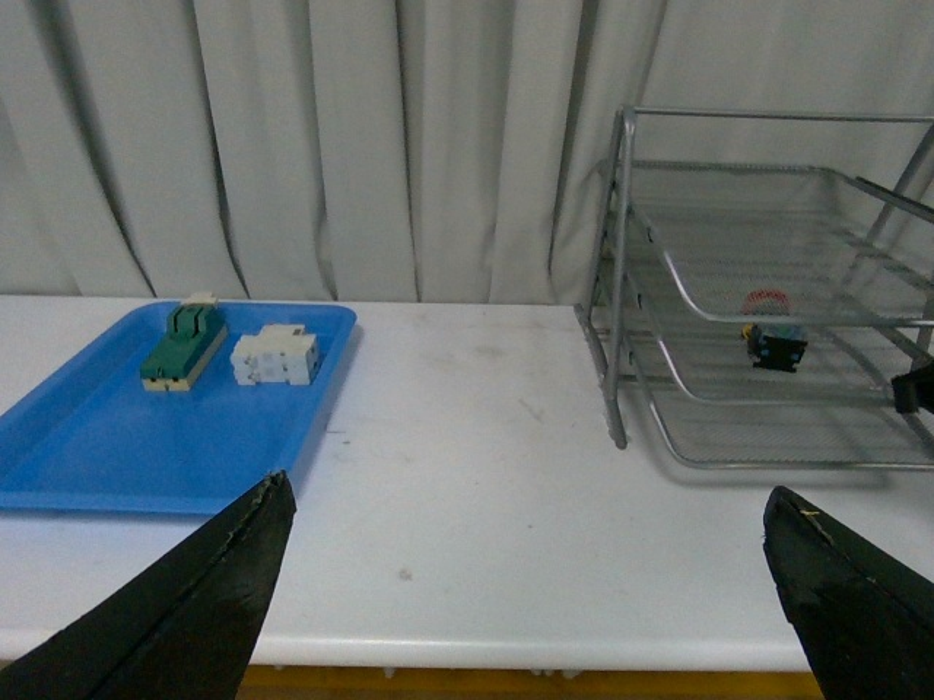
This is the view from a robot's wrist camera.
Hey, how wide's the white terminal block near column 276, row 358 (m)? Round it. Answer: Approximately 0.08 m.
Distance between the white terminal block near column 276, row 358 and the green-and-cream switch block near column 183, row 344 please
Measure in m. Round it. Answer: The distance is about 0.11 m.
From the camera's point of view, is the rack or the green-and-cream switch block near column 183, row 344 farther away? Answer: The green-and-cream switch block, I'd say.
